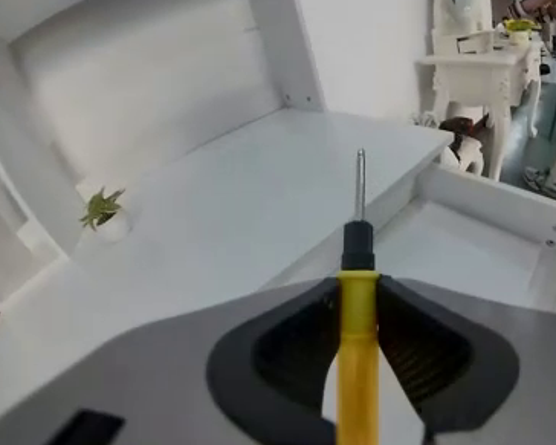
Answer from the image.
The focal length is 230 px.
[request] The spot at 327,246 — depth?
(A) 16.1 centimetres
(B) 24.1 centimetres
(C) 36.3 centimetres
(D) 54.6 centimetres
[reply] B
[request] Looking at this photo, would you say the spot at 310,123 is nearer to the camera than the spot at 324,201?
(A) No
(B) Yes
[reply] A
[request] Is the spot at 489,38 more in the foreground than the spot at 234,231?
(A) No
(B) Yes
[reply] A
[request] Is the spot at 368,63 nearer to the point the photo was taken from than the spot at 342,167?
(A) No
(B) Yes
[reply] A
[request] Q: distance between the spot at 234,231 and the spot at 368,63?
(A) 47.2 centimetres
(B) 171.8 centimetres
(C) 90.1 centimetres
(D) 24.7 centimetres
[reply] C
[request] Quick check: how far is the spot at 310,123 from the spot at 489,38?
(A) 277.5 centimetres
(B) 118.8 centimetres
(C) 77.7 centimetres
(D) 181.5 centimetres
[reply] B
[request] Report the point-to-point distance between the spot at 324,201 and the spot at 327,246.
(A) 3.2 centimetres
(B) 13.2 centimetres
(C) 6.5 centimetres
[reply] C
